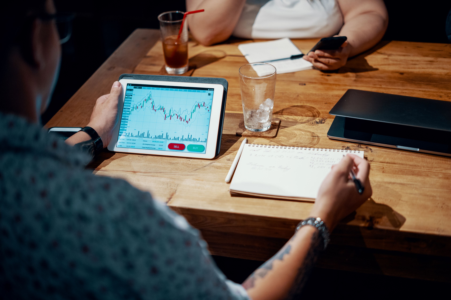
Need to know the nearer one: the glass of iced tea located at 174,41 or the empty glass with ice located at 258,95.
A. the empty glass with ice
B. the glass of iced tea
A. the empty glass with ice
What depth does the camera see the notepad on table located at 284,171 at?
A. 17.6 inches
B. 29.0 inches
C. 10.6 inches
B. 29.0 inches
Distance from the empty glass with ice located at 258,95 to the point at 428,137?
A. 27.7 inches
B. 115.0 inches
C. 56.5 inches
D. 13.6 inches
D. 13.6 inches
Can you tell how far the point at 84,135 is from the camera?
A. 31.5 inches
B. 56.3 inches
A. 31.5 inches
In terms of distance to the camera, which is greater: the point at 428,63 or the point at 426,175?
A. the point at 428,63
B. the point at 426,175
A. the point at 428,63
